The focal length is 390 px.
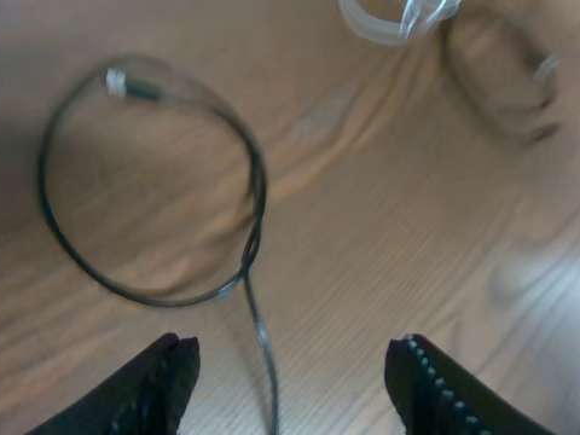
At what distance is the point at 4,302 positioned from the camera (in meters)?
0.235

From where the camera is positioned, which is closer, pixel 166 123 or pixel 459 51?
pixel 166 123

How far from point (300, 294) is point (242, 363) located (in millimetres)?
67

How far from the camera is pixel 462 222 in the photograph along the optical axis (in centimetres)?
39.4

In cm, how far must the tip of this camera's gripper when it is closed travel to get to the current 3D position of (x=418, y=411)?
3.1

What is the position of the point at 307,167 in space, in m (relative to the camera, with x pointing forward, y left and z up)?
(0.345, -0.015, 0.044)

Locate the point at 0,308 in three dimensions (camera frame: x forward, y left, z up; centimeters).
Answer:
(23.4, 17.3, -5.5)

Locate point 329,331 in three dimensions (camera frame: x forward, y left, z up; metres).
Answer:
(0.306, -0.031, -0.089)

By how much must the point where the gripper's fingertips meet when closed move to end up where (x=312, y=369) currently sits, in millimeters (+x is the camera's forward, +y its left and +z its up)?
(197, -17, -79)

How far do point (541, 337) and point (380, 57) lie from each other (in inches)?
13.14

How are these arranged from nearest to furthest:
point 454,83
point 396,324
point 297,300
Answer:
point 297,300 < point 396,324 < point 454,83

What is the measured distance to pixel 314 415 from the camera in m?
0.283

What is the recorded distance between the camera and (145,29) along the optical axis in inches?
12.89

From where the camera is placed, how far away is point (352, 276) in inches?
12.94

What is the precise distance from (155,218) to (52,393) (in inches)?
4.87

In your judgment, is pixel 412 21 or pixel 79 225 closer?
pixel 79 225

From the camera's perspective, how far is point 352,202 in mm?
351

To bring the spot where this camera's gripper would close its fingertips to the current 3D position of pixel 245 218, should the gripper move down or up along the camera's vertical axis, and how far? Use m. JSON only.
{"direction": "up", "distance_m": 0.033}

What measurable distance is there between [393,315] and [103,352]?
222 mm

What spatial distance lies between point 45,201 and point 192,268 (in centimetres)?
10.6

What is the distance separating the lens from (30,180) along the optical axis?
0.261 metres

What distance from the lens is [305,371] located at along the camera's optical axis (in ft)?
0.951

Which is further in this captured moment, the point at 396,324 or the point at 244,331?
the point at 396,324

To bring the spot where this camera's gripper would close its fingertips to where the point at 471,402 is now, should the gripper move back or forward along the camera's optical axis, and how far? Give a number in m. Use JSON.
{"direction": "back", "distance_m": 0.033}

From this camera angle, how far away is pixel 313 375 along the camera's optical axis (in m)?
0.291

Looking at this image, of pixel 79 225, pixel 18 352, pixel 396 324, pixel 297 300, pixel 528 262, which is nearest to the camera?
pixel 18 352

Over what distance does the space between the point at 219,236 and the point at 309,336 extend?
103mm
